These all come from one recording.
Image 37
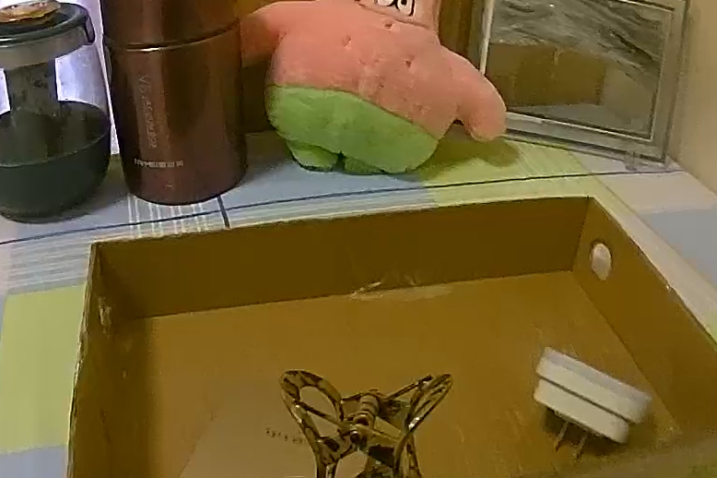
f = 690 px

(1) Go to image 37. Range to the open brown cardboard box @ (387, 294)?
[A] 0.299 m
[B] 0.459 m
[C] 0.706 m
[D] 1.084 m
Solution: [B]
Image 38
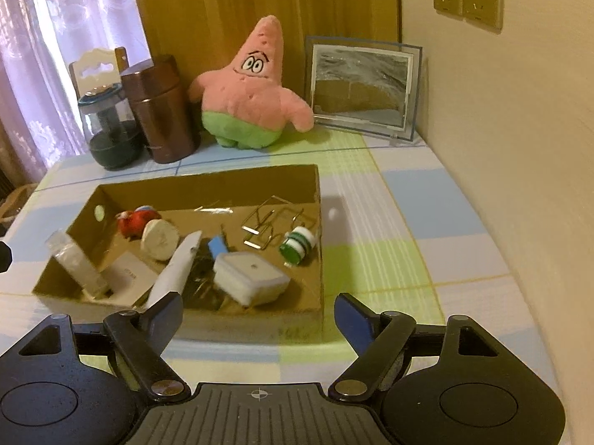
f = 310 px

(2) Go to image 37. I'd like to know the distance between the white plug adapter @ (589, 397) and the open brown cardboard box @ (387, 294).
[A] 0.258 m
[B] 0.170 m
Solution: [B]
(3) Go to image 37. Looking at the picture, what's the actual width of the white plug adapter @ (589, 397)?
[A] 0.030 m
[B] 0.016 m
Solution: [A]
